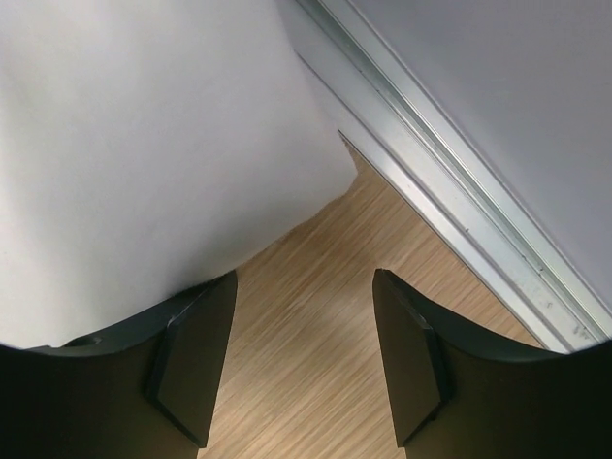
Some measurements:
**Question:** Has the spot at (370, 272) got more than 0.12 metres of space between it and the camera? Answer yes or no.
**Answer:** yes

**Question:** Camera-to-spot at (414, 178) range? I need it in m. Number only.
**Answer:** 0.158

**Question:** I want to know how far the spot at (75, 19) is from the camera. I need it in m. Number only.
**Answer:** 0.131

